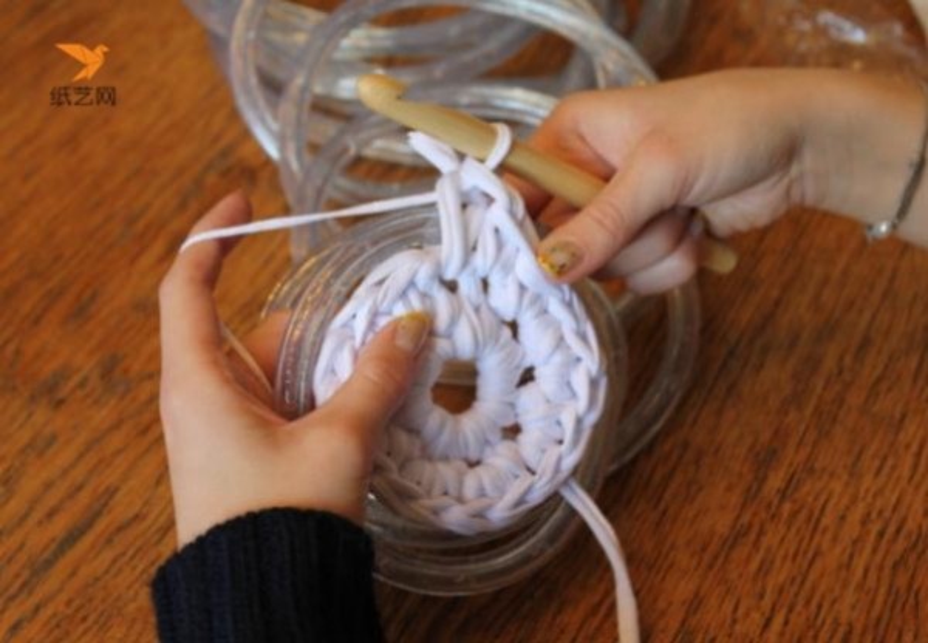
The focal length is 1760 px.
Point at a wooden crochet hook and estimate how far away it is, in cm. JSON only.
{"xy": [515, 161], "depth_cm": 69.0}
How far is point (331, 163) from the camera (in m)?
0.82
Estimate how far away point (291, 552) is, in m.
0.62
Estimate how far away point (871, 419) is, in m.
0.78
